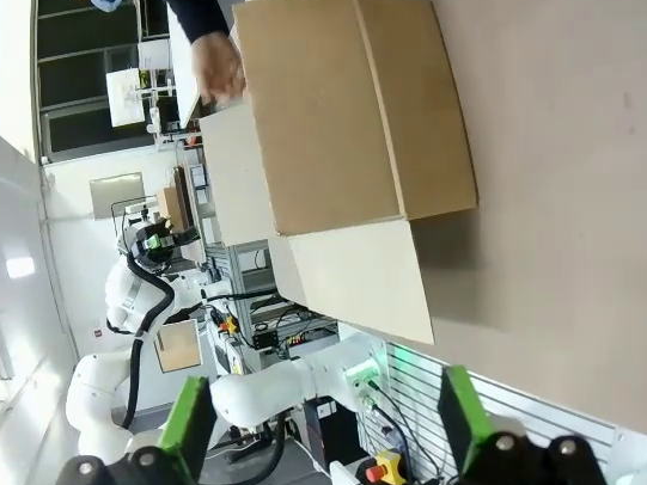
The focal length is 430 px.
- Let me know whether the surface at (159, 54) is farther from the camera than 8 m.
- No
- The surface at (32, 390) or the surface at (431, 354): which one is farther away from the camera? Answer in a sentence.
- Of the surface at (32, 390) and the surface at (431, 354), the one with the larger depth is the surface at (32, 390).
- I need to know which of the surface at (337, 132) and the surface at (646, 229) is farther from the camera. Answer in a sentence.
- Between the surface at (337, 132) and the surface at (646, 229), the object deeper in the scene is the surface at (337, 132).
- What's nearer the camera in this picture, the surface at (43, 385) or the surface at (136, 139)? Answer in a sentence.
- Between the surface at (43, 385) and the surface at (136, 139), the one that comes first in depth is the surface at (43, 385).
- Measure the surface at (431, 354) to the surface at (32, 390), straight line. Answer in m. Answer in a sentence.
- The surface at (32, 390) lies at a distance from the surface at (431, 354) of about 3.86 m.
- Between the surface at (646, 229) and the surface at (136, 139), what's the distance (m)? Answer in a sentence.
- Measured in 3D, the distance from the surface at (646, 229) to the surface at (136, 139) is 5.80 m.
